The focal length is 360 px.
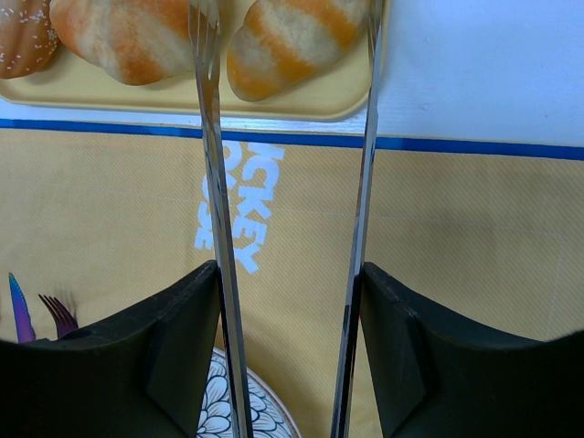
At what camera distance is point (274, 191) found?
0.249 meters

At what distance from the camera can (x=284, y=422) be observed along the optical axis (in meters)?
0.253

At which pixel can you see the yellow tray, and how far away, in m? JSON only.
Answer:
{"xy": [310, 102], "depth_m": 0.234}

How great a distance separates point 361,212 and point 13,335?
0.340 metres

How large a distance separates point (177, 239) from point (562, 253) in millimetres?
256

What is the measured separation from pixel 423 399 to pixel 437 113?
0.618ft

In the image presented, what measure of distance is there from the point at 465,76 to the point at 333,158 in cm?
9.2

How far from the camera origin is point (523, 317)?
0.226 meters

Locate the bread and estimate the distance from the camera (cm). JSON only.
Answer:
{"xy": [292, 47], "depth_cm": 19.9}

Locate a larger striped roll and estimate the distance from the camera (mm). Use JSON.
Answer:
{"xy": [128, 37], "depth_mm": 206}

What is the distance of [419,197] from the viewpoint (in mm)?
228

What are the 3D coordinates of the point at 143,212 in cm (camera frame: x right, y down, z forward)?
(-11.4, -0.5, 27.6)

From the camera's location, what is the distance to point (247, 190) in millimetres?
254

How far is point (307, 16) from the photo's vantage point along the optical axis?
18.8 centimetres

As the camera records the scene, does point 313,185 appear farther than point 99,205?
No

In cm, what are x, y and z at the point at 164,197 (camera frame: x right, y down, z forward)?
(-9.6, -1.6, 27.0)

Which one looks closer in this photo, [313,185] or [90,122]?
[313,185]

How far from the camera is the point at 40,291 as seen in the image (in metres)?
0.314

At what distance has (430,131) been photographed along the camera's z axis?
0.727ft
